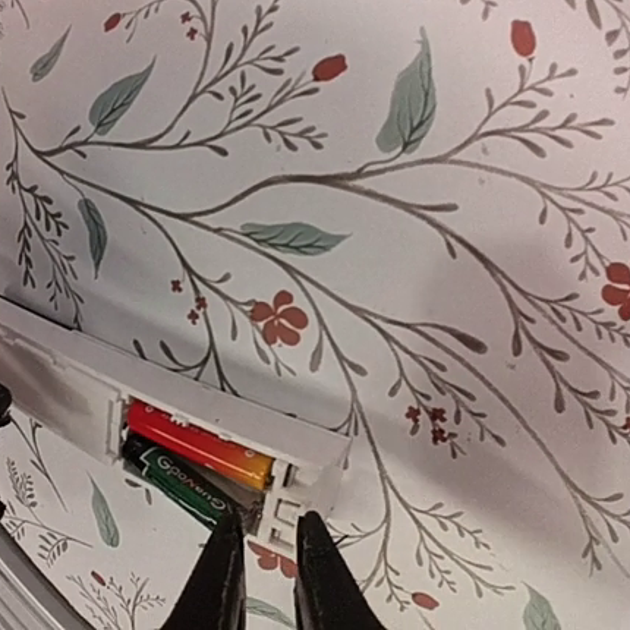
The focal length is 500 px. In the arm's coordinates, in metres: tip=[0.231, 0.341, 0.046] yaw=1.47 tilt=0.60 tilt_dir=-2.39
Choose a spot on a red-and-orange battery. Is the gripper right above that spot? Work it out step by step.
Red-and-orange battery: at (202, 447)
Spot straight below the gripper: (304, 493)
Error right in the image ≈ -0.027 m
Error up in the image ≈ 0.007 m
Image right, in the arm's axes = (cos(yaw), sin(yaw)) = (cos(1.47), sin(1.47)) = (0.101, 0.995)
Image up, in the arm's axes = (-sin(yaw), cos(yaw)) = (-0.995, 0.101)
Move = error right · image right + error up · image up = -0.027 · (0.101, 0.995) + 0.007 · (-0.995, 0.101) = (-0.010, -0.026) m
Goal = tip + move = (0.231, 0.341) + (-0.010, -0.026) = (0.221, 0.315) m
Distance to move = √((-0.010)² + (-0.026)²) = 0.028 m
Lined up (within 0.02 m)? 0.028 ≥ 0.02, so no
